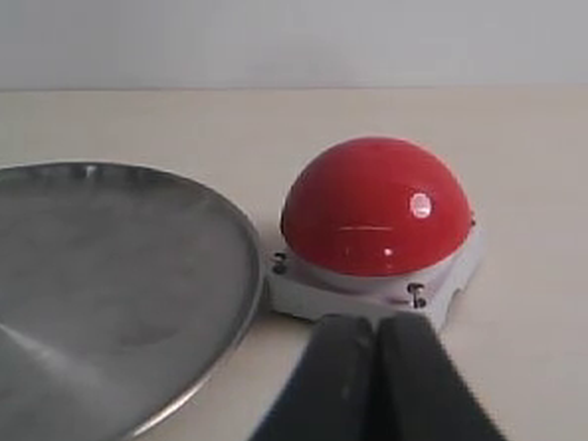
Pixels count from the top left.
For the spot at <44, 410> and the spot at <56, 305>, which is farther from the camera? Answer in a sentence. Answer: My answer is the spot at <56, 305>.
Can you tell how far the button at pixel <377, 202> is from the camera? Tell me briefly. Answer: Estimated at 17.8 inches.
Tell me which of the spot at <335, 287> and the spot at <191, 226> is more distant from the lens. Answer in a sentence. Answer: The farther one is the spot at <191, 226>.
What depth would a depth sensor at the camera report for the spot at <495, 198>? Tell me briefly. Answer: Around 22.4 inches.
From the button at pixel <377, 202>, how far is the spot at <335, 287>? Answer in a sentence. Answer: My estimate is 1.7 inches.
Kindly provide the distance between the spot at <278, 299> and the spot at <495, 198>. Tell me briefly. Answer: About 6.4 inches apart.
